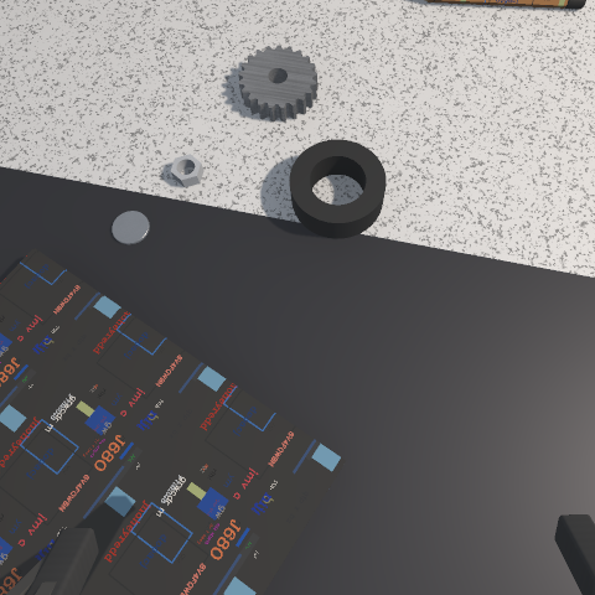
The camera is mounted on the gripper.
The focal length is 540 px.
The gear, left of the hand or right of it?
left

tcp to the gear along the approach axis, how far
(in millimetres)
approx. 285 mm

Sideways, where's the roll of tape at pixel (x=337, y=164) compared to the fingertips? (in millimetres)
9 mm right

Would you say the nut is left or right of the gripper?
left

